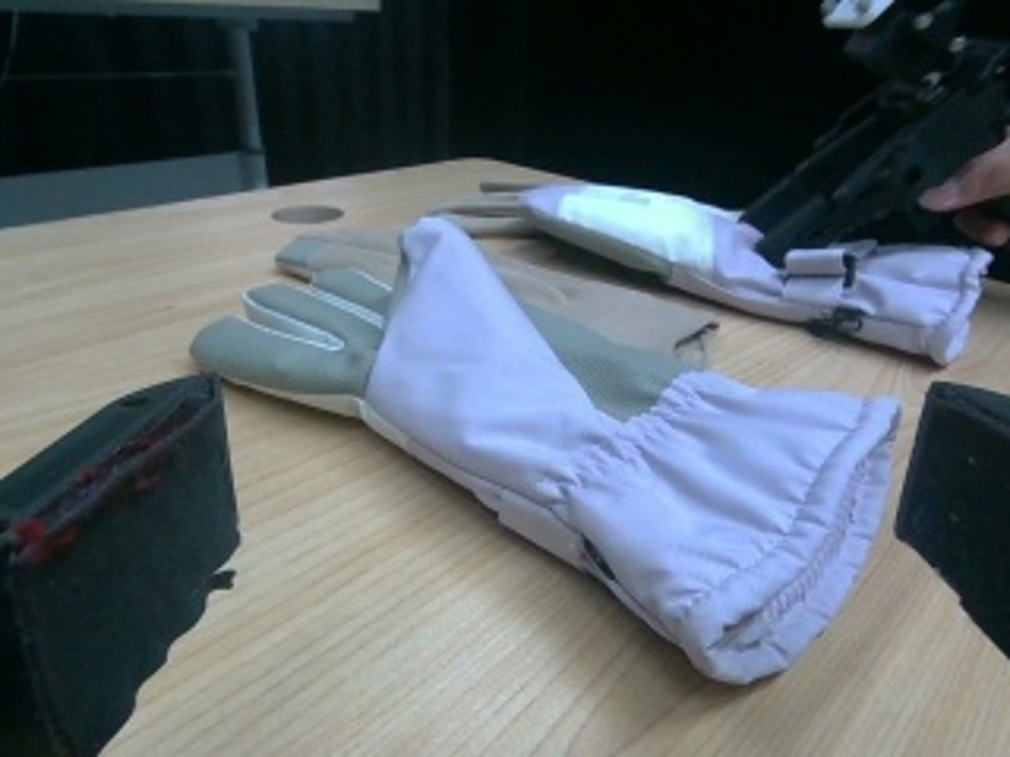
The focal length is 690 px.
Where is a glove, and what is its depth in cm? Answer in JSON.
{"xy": [888, 294], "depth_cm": 31.7}
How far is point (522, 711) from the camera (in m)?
0.149
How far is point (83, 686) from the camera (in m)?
0.063
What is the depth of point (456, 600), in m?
0.176
